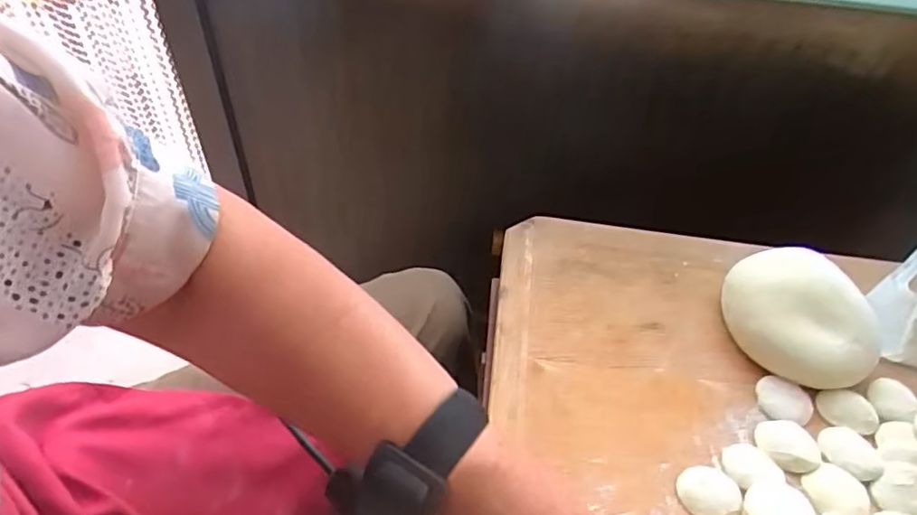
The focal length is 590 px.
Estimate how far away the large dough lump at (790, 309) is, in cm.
47.7
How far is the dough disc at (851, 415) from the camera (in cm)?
44.6
